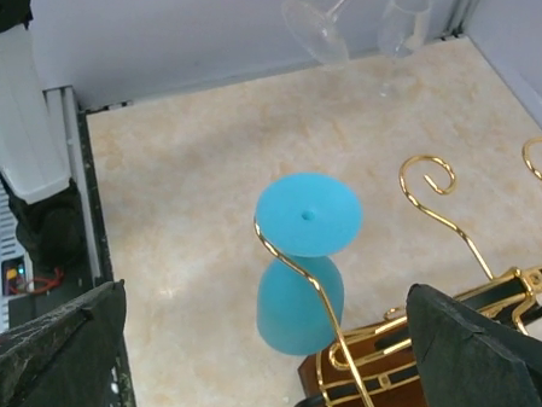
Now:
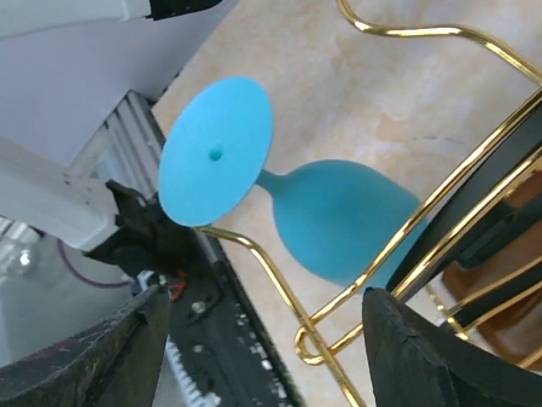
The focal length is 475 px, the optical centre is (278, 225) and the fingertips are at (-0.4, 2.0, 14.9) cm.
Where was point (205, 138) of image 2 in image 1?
[300, 202]
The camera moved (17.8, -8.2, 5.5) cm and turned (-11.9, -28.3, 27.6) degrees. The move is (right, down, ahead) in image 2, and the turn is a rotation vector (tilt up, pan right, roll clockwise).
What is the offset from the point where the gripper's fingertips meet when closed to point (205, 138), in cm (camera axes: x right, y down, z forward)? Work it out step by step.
Same point in image 1: (300, 202)
Lens distortion: small
Without the rotation = (300, 202) rotated by (11.9, 28.3, -27.6) degrees = (515, 18)
Disparity in x = 515 - 205 = 310 px
Pixels from centre = 515 - 278 = 237 px
Depth = (focal length * move right - pixels from centre * move ahead) / disparity = (475 * 17.8 - 237 * 5.5) / 310 = (8455 - 1303.5) / 310 = 7151.5 / 310 = 23.1 cm
Right of the camera = (x - centre x) * depth / focal length = (205 - 278) * 23.1 / 475 = -3.6 cm
Down from the camera = (y - centre y) * depth / focal length = (138 - 225) * 23.1 / 475 = -4.2 cm
Offset = (right, down, depth) - fingertips = (-3.6, -4.2, 23.1) - (-0.4, 2.0, 14.9) = (-3.2, -6.2, 8.2) cm
Is that point where the fingertips would close? no
